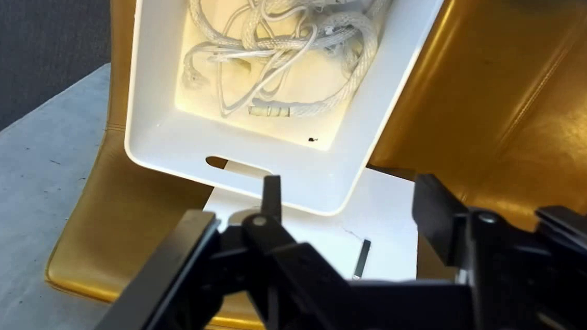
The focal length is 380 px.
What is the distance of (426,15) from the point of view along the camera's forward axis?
386 millimetres

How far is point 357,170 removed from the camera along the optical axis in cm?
49.4

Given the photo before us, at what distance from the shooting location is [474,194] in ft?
2.266

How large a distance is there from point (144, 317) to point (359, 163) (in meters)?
0.426

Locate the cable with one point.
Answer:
[369,54]

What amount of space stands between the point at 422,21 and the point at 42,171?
0.716 metres

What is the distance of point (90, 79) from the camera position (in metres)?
1.061

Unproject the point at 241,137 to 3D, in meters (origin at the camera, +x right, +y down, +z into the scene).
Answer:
(-0.082, -0.043, 0.600)

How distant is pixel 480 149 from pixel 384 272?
0.288 m

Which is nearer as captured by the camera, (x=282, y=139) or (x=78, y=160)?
(x=282, y=139)

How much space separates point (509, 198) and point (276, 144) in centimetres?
43.2

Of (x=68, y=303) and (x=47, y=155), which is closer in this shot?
(x=68, y=303)

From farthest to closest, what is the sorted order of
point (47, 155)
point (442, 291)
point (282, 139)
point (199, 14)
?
point (47, 155), point (282, 139), point (199, 14), point (442, 291)

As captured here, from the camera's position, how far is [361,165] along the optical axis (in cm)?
48.2

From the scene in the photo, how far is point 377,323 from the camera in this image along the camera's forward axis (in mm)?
75

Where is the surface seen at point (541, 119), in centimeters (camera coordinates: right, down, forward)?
(40.0, -7.4, 62.3)

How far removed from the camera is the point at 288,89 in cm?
57.9

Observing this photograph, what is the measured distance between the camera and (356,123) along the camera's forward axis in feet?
1.755
